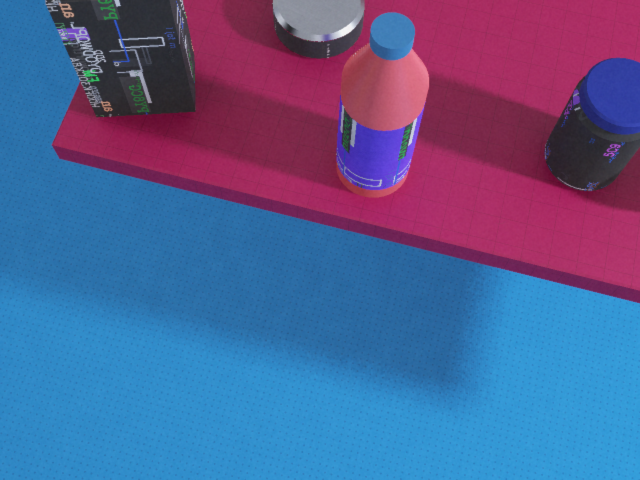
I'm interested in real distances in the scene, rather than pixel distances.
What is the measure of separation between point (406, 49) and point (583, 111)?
0.175m

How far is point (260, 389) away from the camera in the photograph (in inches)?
51.76

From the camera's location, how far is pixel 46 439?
1280 mm

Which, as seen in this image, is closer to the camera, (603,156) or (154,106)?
(603,156)

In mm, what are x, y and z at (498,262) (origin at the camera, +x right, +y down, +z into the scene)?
(155, 20, 717)

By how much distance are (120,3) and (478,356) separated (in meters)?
0.911

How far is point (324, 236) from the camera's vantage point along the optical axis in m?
1.418

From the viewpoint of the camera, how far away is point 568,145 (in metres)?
0.681

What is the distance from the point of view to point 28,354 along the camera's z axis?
1.332 metres

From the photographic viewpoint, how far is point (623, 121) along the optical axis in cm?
62.6

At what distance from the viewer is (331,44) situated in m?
0.755

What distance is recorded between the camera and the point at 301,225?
1426 millimetres

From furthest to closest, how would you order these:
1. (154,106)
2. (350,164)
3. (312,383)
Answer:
(312,383) > (154,106) > (350,164)

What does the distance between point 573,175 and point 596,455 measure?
0.728 m

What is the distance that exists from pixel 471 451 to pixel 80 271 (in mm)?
701

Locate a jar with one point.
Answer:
(597, 127)

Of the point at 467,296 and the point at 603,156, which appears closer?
the point at 603,156

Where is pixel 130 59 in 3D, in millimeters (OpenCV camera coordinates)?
(-154, -147, 672)
